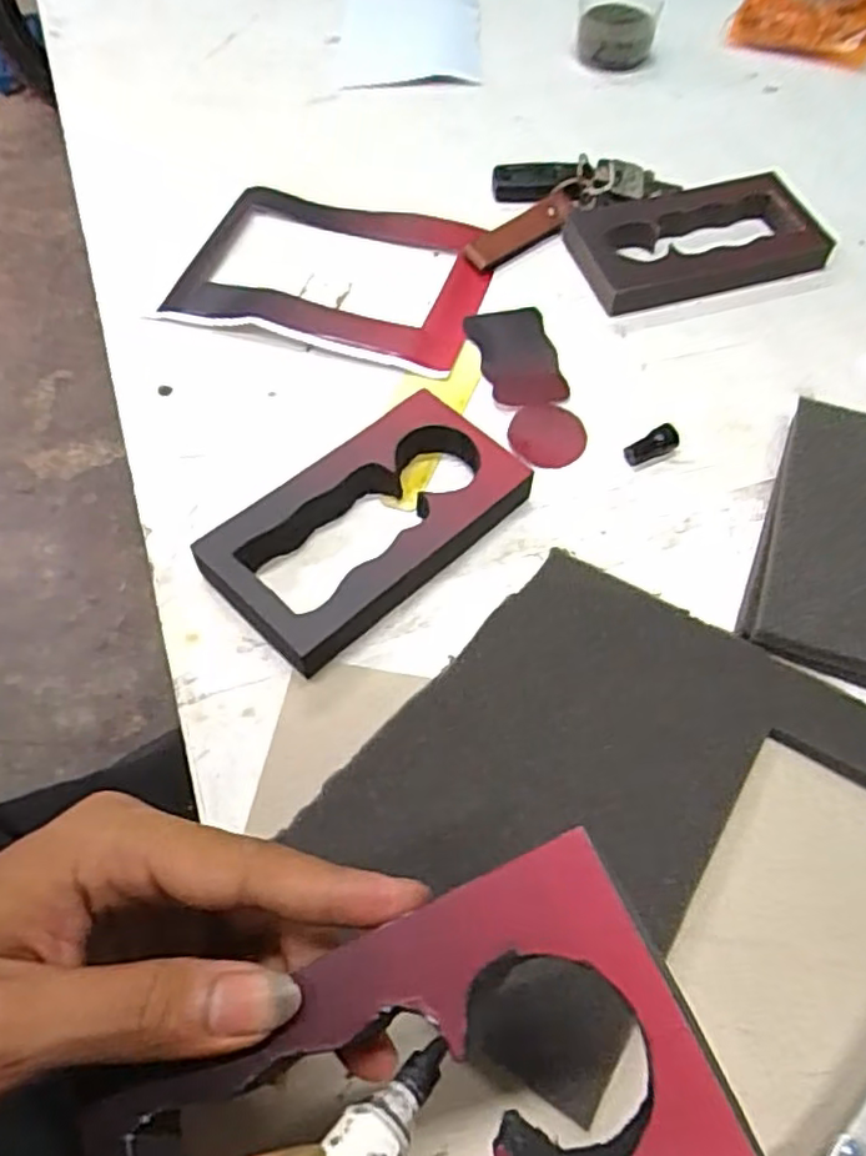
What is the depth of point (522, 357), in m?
0.44
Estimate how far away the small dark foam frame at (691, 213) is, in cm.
47.5
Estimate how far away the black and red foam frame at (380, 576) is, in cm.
37.2
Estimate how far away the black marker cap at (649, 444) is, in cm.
39.9
